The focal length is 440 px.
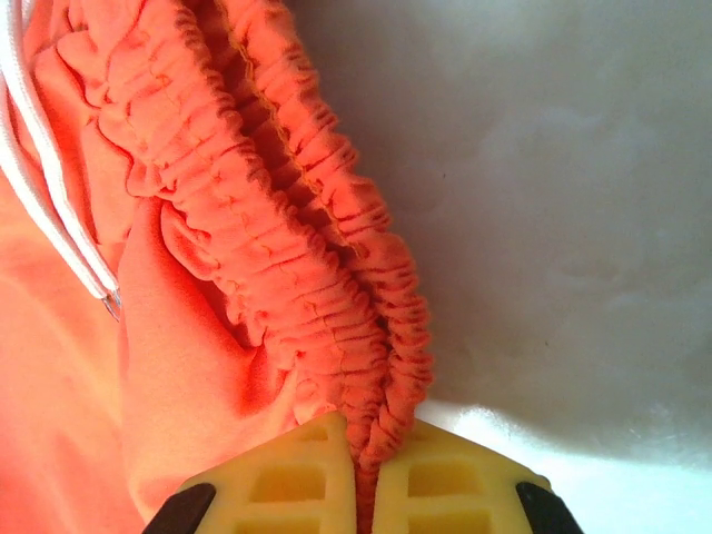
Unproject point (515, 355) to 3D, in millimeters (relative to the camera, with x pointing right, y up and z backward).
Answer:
(32, -17, -88)

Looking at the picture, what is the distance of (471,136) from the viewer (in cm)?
7.9

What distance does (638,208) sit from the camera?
0.069 m

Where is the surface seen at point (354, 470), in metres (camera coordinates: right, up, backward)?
(0.000, -0.032, -0.071)

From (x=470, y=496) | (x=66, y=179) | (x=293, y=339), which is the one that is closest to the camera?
(x=470, y=496)

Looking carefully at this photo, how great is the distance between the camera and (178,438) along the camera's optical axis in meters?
0.114

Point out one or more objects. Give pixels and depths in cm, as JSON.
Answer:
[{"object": "gathered elastic waistband", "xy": [335, 289], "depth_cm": 8.0}]

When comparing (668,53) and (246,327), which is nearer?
(668,53)

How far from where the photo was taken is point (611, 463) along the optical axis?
0.085 m

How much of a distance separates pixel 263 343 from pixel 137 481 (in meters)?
0.065

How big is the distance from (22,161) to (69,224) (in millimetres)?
19

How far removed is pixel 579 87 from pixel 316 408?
7.8 cm

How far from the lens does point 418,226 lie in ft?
0.298

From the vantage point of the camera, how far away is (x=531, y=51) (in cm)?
7.0

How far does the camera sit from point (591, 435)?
85 millimetres

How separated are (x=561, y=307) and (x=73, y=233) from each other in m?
0.125

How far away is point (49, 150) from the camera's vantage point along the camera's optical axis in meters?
0.109

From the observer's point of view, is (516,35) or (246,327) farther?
(246,327)
